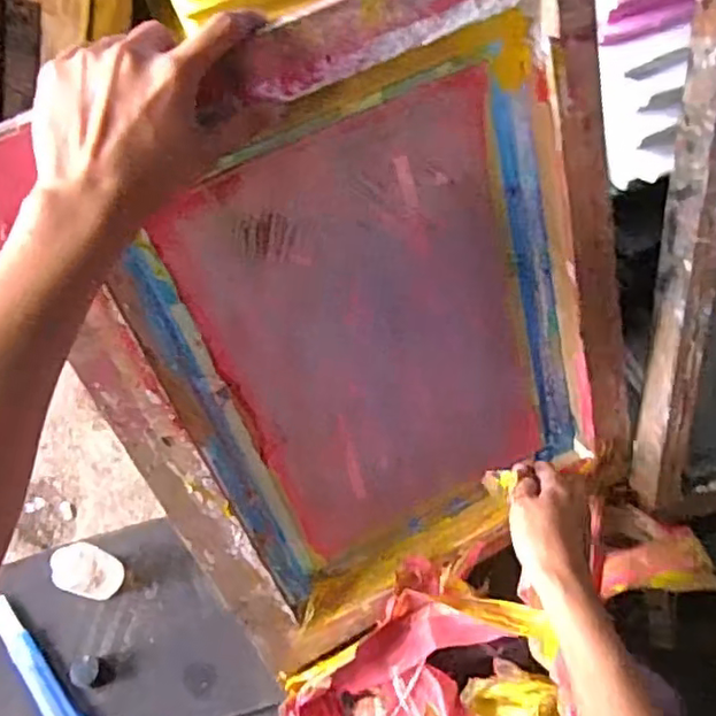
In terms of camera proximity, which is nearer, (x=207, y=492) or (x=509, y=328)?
(x=207, y=492)

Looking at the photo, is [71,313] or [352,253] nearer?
[71,313]

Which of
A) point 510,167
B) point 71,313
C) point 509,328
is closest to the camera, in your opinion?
point 71,313

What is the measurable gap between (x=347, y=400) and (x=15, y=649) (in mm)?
376

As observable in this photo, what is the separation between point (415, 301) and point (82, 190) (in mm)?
259

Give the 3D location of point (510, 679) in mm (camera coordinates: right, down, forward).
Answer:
(115, 243, 528)

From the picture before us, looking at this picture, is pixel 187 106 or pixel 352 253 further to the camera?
pixel 352 253

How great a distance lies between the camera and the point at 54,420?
786mm

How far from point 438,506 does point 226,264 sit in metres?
0.30

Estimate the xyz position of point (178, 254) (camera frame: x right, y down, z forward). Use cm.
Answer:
(-10.8, -6.3, 40.6)

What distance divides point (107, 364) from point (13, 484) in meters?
0.14

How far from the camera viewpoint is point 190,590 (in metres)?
0.63

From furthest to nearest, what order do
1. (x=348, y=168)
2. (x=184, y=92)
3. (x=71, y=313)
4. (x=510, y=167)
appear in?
1. (x=510, y=167)
2. (x=348, y=168)
3. (x=184, y=92)
4. (x=71, y=313)

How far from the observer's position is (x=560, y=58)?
1.375 ft

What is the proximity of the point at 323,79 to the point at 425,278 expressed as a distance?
0.17 m

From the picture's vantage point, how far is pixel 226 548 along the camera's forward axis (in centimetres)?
49.7

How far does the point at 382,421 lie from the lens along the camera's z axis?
53.9 centimetres

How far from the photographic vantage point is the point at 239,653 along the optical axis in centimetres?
60.5

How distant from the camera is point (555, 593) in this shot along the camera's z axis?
432 mm

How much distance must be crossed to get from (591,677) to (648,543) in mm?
213

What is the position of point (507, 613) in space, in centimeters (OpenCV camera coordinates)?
(11.3, 19.3, 52.7)

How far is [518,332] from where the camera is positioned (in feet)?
1.82

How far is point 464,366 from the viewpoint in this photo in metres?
0.55
